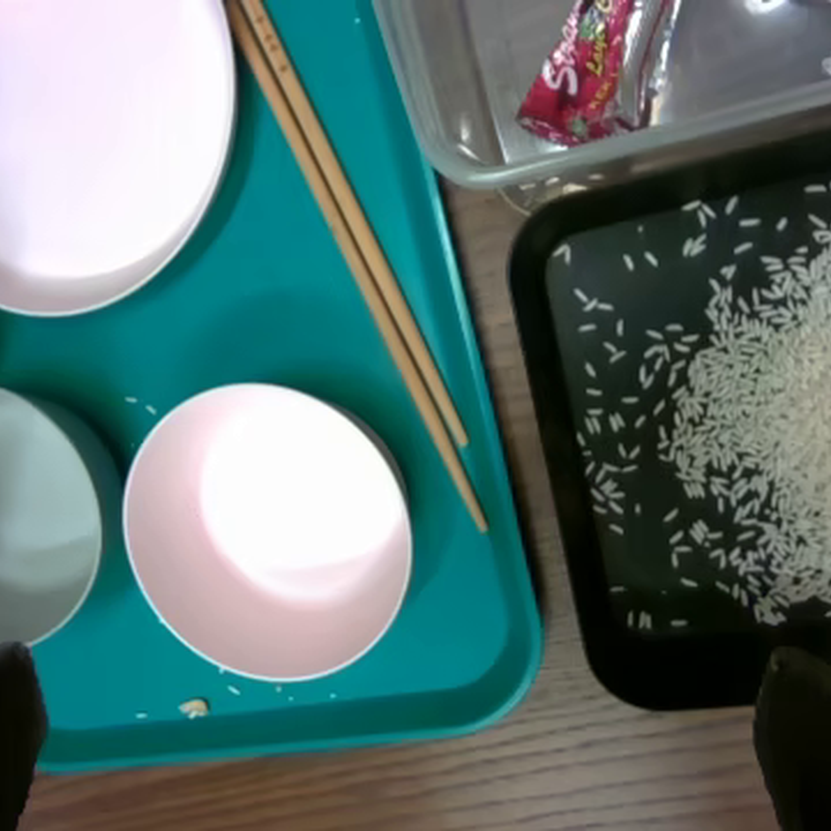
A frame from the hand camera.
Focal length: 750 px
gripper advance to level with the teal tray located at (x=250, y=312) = 9.5 inches.
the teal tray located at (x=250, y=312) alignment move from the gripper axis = Left 2.5 inches and down 1.0 inches.
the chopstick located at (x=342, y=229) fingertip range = 9.3 inches.
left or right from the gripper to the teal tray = Left.
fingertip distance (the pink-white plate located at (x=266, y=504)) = 9.7 inches.
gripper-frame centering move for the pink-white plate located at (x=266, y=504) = Left 2.3 inches and down 4.1 inches.
